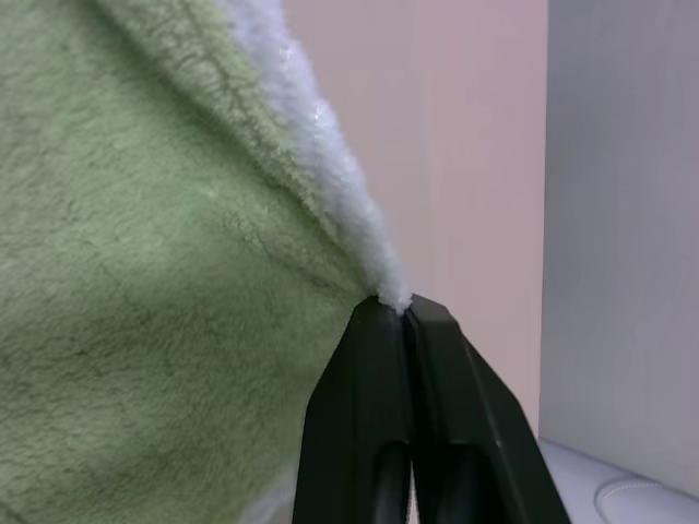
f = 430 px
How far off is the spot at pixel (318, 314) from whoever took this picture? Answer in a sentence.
Measured from the camera, the spot at pixel (318, 314) is 0.094 metres away.

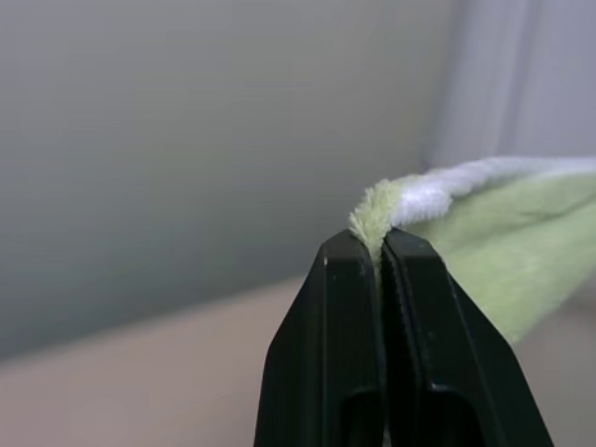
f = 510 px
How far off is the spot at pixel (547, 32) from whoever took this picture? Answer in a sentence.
Measured from the camera, the spot at pixel (547, 32) is 0.762 metres away.

